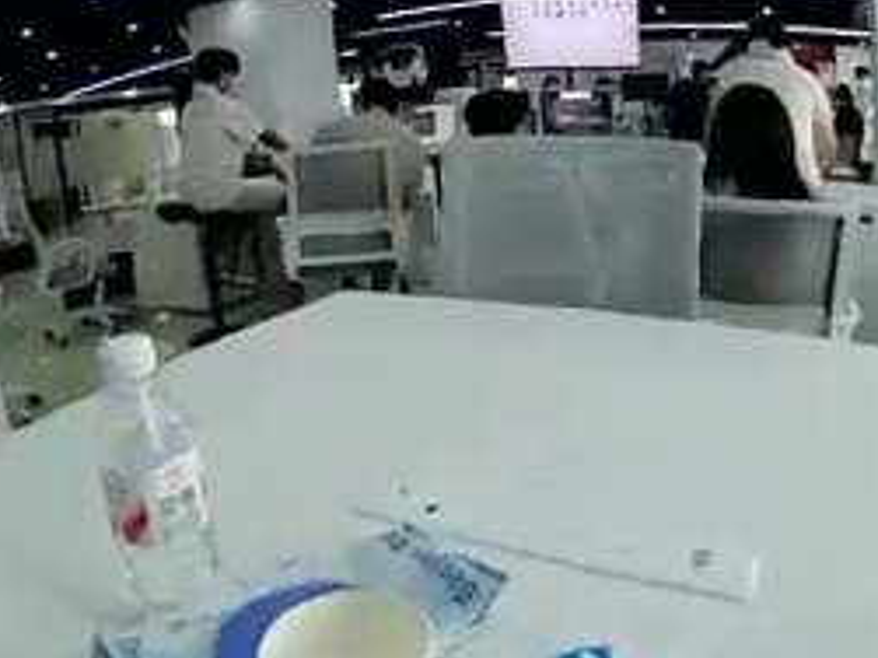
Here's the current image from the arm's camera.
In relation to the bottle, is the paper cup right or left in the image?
right
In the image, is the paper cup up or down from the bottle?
down
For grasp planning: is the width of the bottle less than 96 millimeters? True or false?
True
